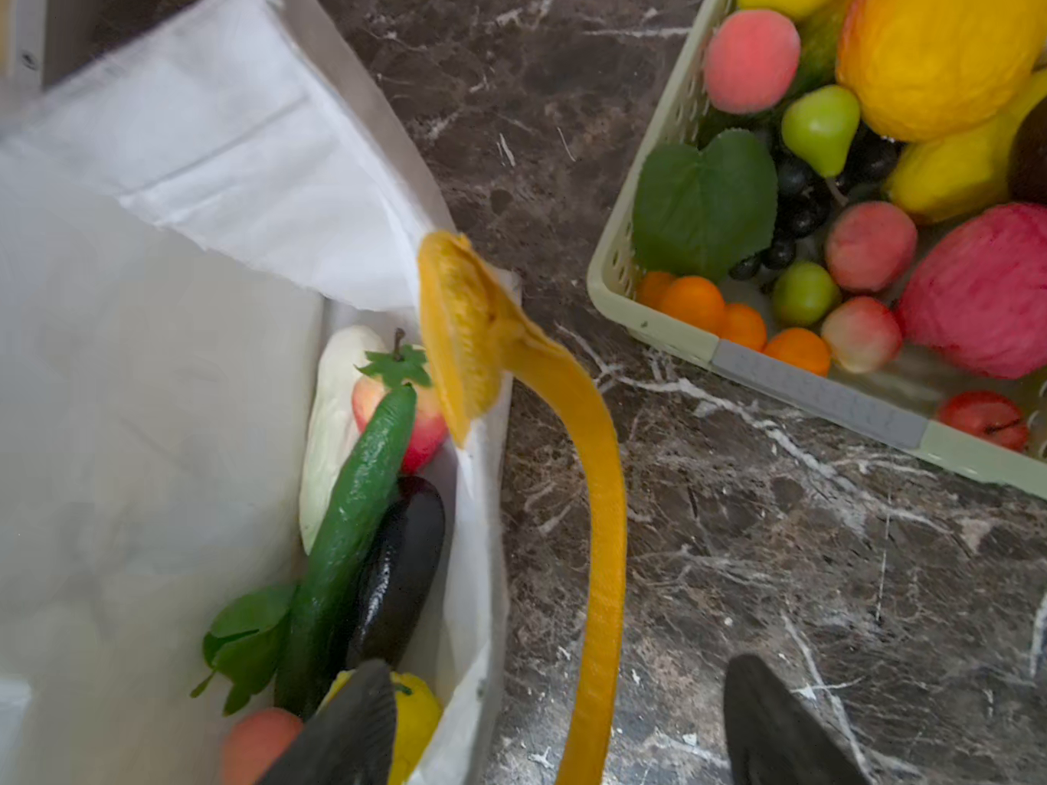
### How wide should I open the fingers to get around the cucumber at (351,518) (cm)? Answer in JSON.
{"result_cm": 2.7}

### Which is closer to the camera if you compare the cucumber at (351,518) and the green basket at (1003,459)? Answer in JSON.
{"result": "green basket"}

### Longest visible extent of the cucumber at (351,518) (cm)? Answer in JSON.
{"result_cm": 17.9}

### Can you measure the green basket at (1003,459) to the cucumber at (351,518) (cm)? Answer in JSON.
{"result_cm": 27.2}

